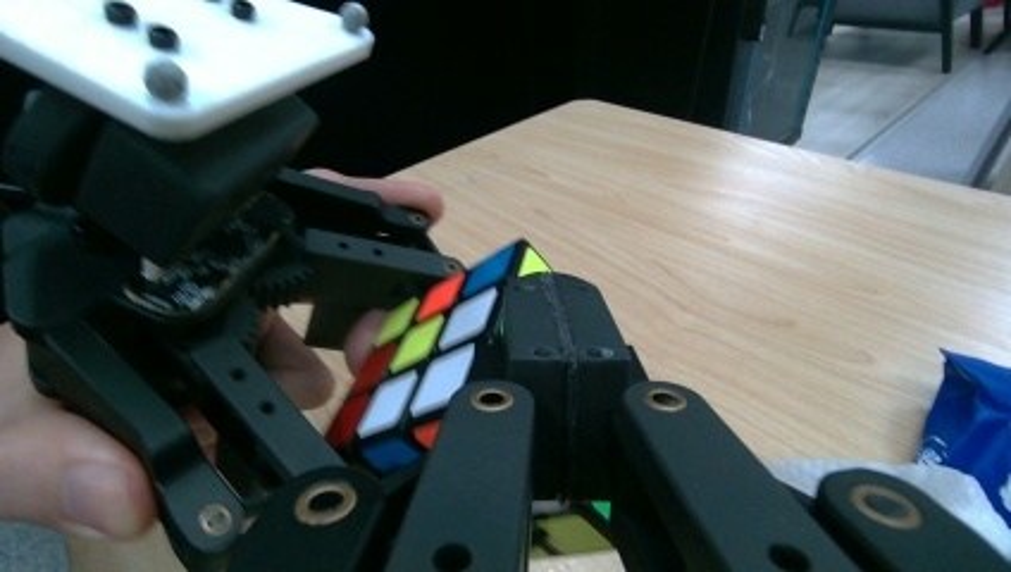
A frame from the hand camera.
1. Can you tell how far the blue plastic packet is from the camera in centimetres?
20.8 cm
